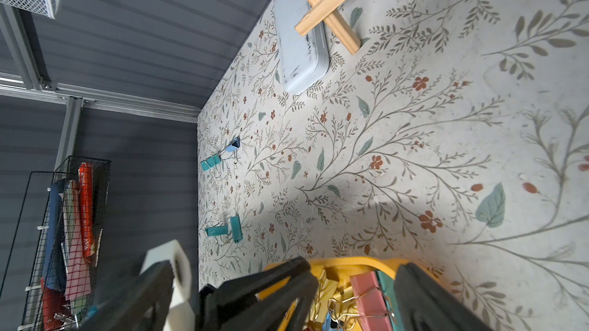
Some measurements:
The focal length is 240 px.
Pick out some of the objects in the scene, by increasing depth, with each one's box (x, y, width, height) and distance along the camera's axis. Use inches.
1. teal binder clip: [229, 215, 14, 28], 21.8 in
2. teal binder clip: [206, 223, 22, 14], 23.0 in
3. teal binder clip: [200, 154, 21, 17], 26.7 in

